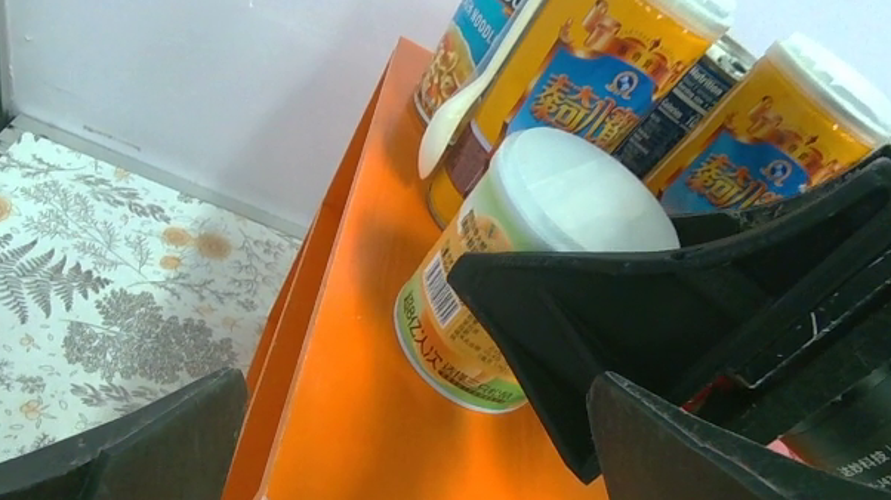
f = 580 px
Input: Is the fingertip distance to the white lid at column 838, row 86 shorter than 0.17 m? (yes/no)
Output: no
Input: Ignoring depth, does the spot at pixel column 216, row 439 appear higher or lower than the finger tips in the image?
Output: lower
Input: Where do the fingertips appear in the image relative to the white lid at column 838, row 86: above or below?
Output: below
